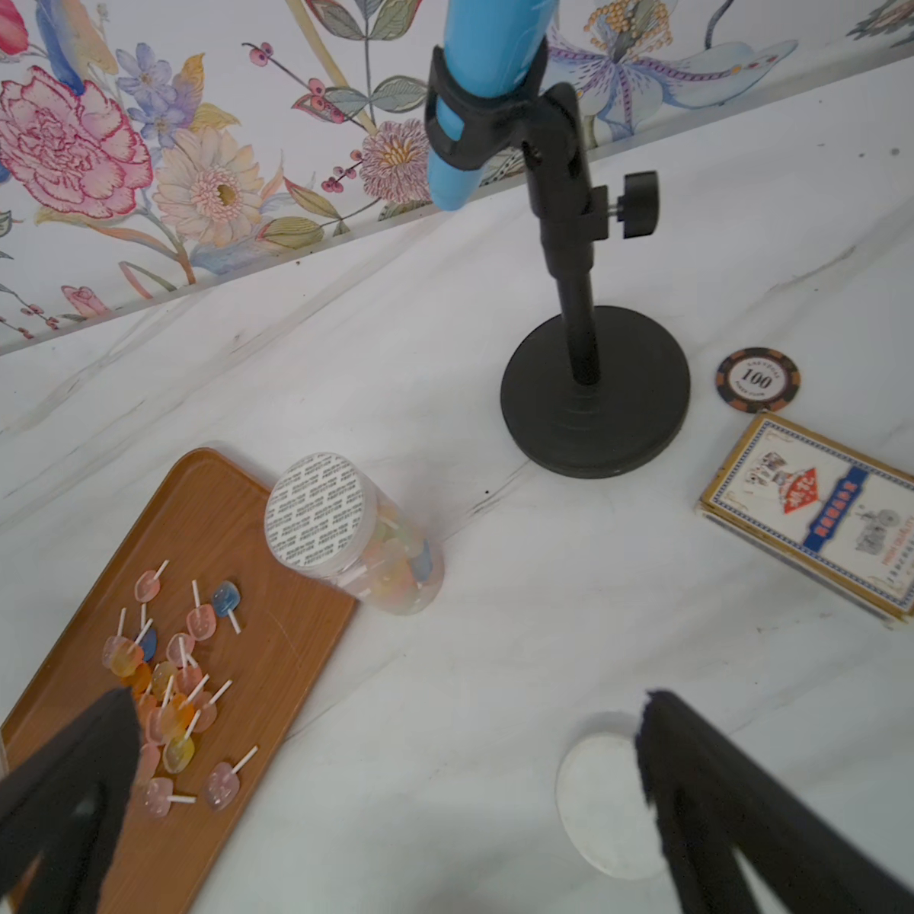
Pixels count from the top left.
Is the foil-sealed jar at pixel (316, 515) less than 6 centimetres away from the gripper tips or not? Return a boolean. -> False
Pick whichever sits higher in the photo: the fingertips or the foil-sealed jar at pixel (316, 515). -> The foil-sealed jar at pixel (316, 515).
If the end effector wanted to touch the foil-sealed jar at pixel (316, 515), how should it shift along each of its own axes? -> 1.4 inches to the left; 1.8 inches down; 5.2 inches forward.
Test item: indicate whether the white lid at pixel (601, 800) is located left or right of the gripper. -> Right.
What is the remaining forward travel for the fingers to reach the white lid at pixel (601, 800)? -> About 3.2 inches.
